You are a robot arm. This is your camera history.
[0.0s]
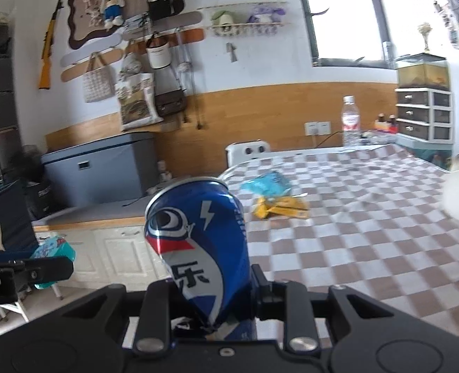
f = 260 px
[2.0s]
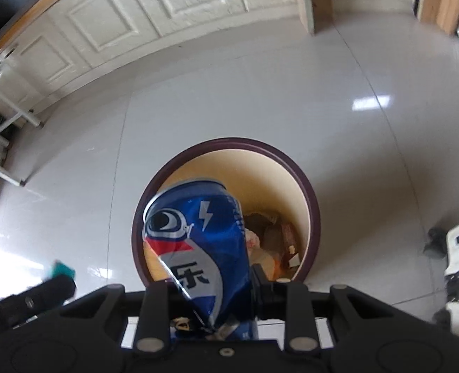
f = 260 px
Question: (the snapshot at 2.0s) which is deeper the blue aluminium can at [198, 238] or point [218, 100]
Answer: point [218, 100]

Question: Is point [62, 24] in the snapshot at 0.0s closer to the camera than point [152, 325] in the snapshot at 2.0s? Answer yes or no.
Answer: no

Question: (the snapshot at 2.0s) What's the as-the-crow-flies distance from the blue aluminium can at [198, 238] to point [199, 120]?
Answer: 67.1 centimeters

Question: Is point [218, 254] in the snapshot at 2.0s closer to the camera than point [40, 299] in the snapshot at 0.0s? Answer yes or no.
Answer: yes

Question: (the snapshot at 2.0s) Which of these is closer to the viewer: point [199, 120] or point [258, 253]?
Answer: point [258, 253]

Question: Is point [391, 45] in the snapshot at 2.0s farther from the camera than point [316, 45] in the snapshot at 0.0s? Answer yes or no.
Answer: no

